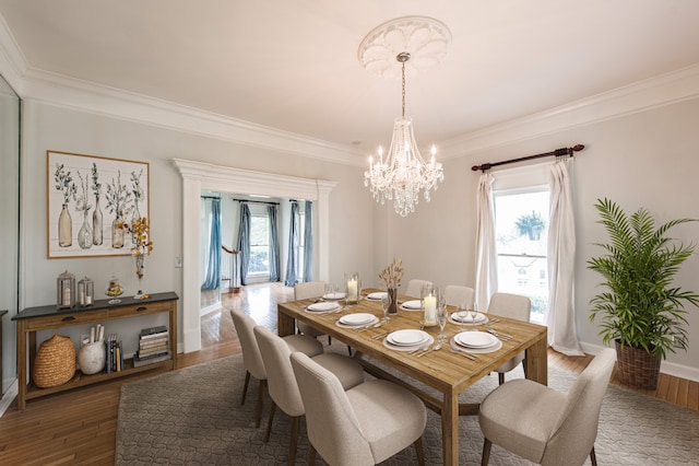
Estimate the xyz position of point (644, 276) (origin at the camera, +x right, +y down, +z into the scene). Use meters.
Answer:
(2.62, 0.38, 2.53)

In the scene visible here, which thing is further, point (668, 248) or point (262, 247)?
point (262, 247)

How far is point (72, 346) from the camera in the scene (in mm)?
2580

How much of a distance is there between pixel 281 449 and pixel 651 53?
4.11 metres

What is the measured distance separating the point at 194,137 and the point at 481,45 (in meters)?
3.16

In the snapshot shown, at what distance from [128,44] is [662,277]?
480cm

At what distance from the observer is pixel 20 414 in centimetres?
223

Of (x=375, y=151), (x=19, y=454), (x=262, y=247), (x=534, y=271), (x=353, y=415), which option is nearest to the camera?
(x=353, y=415)

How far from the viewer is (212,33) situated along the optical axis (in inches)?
81.7

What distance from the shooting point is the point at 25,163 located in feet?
8.47

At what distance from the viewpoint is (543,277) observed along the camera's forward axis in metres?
3.63

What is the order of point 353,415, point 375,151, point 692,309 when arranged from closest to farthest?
point 353,415 < point 692,309 < point 375,151

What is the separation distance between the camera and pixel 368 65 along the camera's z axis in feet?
7.64

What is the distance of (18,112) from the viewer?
2539 millimetres

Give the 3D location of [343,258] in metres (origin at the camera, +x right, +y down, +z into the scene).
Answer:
(-0.10, 0.44, 4.87)

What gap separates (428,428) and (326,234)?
305cm

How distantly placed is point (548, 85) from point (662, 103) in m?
1.07

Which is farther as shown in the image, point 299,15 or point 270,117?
point 270,117

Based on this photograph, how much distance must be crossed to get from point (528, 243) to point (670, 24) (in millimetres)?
2389

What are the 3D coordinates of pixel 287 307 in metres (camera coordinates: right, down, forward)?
(-0.55, 0.67, 2.55)

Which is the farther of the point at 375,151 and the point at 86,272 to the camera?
the point at 375,151

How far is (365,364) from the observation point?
2.33 metres

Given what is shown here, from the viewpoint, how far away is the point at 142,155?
10.3 ft
